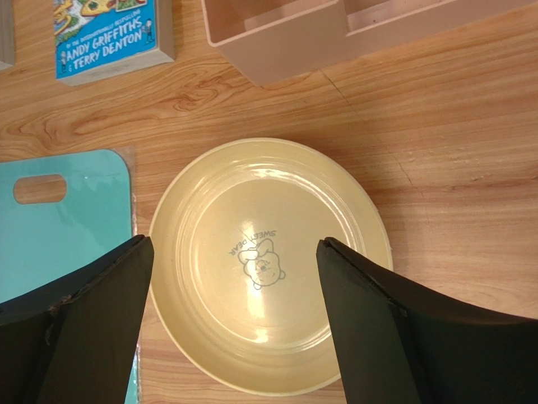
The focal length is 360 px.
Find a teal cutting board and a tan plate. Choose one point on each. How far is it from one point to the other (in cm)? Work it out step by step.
Teal cutting board: at (32, 242), depth ~ 40.7 cm
Tan plate: at (261, 197), depth ~ 29.6 cm
Offset across the image ~ 25.6 cm
Depth offset = 40.7 - 29.6 = 11.1 cm
Straight-line distance = sqrt(offset across the image**2 + depth offset**2) = sqrt(25.6**2 + 11.1**2) = 27.9 cm
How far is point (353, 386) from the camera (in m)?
0.104
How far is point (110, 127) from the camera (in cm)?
36.8
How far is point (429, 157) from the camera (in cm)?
26.0
